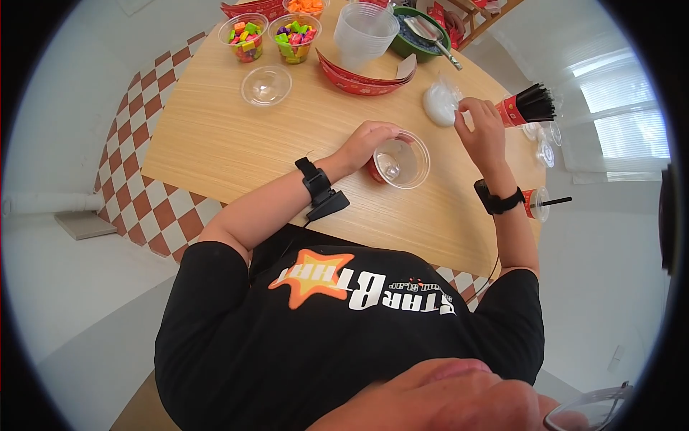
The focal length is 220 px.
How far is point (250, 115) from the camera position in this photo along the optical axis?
356 mm

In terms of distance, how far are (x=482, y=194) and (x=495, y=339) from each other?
278 mm

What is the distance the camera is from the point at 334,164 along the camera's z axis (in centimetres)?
32.9

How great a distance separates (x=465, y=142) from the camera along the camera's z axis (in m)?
0.301

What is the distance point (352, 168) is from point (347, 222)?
0.358 feet

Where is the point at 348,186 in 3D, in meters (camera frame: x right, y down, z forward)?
(0.015, -0.060, 0.400)

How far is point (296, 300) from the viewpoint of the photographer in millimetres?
212

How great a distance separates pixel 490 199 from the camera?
1.077ft

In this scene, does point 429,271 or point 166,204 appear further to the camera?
point 166,204

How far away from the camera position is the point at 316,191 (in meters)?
0.347

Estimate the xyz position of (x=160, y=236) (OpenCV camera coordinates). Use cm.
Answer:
(-106.4, 10.2, 98.6)

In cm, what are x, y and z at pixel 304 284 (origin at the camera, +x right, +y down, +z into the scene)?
(-3.8, 6.9, 22.9)

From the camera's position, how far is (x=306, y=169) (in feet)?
1.087

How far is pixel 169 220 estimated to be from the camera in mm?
976

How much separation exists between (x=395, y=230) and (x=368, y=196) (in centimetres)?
8.7

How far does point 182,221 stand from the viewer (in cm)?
99.2

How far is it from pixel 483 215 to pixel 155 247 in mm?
1580

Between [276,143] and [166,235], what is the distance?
3.584 feet

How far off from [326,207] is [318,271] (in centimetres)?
13.6
